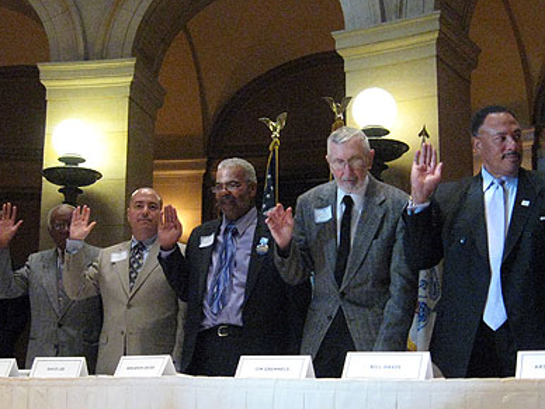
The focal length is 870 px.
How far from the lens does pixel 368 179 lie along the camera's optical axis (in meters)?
3.07

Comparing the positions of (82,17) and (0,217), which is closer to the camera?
(0,217)

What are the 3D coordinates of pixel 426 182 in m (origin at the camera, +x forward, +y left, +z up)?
(2.65, -0.46, 0.07)

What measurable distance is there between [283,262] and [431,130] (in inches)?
84.7

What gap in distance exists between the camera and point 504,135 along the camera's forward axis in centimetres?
277

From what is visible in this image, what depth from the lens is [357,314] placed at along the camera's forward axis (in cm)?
285

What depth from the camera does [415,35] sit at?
496 centimetres

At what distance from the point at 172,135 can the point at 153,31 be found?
278 centimetres

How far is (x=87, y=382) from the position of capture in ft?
8.10

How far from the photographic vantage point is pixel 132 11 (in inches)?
232

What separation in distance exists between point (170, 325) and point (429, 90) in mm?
2107

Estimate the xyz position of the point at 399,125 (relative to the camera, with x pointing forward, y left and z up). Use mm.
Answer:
(4934, -712, 440)

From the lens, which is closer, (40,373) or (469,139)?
(40,373)

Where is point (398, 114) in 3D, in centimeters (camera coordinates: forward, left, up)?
(494, -70, 50)

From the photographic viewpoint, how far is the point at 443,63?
4.99 metres

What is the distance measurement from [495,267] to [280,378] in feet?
2.84

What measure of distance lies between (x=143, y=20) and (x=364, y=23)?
158cm

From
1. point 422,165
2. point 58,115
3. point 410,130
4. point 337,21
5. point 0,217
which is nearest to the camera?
point 422,165

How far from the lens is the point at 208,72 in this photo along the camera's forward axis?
8.72 metres

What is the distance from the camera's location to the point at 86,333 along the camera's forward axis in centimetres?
407

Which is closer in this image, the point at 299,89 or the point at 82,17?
the point at 82,17

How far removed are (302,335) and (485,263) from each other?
765 mm

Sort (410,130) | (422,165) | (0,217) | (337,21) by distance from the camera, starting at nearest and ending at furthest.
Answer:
(422,165)
(0,217)
(410,130)
(337,21)
